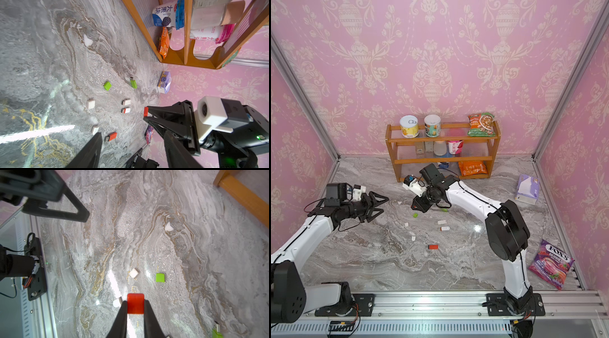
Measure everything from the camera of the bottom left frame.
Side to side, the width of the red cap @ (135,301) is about 1.6 centimetres.
